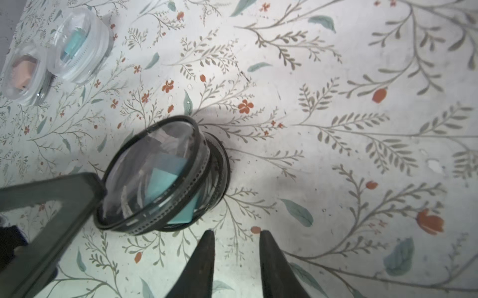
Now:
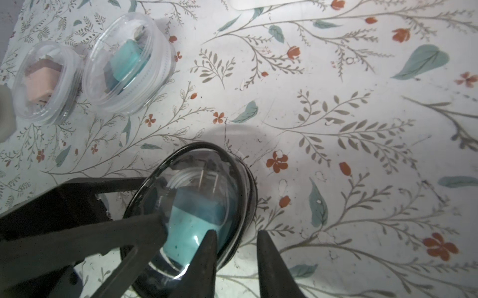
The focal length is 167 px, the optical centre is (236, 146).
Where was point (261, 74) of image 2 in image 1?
[162, 34]
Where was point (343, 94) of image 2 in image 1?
[204, 34]
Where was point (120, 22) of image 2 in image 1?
[71, 16]
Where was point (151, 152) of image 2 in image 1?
[97, 104]
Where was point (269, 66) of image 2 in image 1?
[167, 28]
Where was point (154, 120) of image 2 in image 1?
[99, 82]
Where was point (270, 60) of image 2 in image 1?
[167, 24]
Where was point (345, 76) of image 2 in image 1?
[206, 22]
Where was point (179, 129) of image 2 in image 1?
[114, 83]
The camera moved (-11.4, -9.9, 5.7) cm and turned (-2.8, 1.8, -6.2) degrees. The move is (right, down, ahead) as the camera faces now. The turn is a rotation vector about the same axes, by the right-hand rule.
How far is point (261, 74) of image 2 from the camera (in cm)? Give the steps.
Same point in image 1: (162, 34)
Lens distortion: small, but non-square pixels can throw off triangulation
Depth by eye ≈ 15.8 cm
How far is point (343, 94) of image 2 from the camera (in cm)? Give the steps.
Same point in image 1: (204, 34)
Lens distortion: small, but non-square pixels can throw off triangulation
Depth by eye ≈ 13.2 cm
